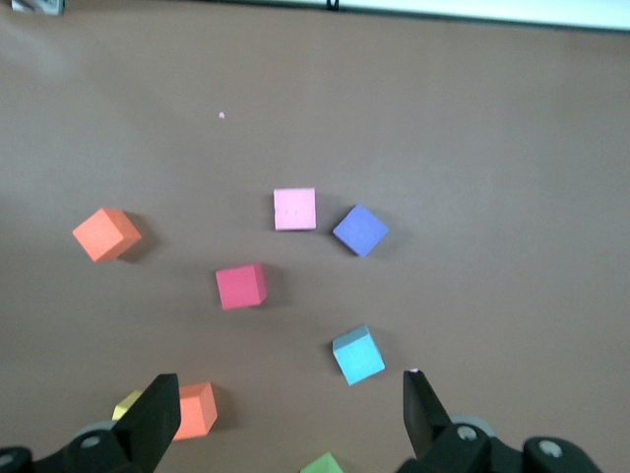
If I poke the right side of the blue block @ (355, 350), as seen in the image, does it move closer to the cube @ (241, 283)? Answer: yes
Suppose the blue block @ (355, 350) stays put and the cube @ (241, 283) is blown away from it. Would the cube @ (241, 283) drift to the right in the photo? Answer: no
When a scanner sweeps this picture from top to bottom, does it reach the cube @ (241, 283) later than the pink block @ (293, 204)? Answer: yes
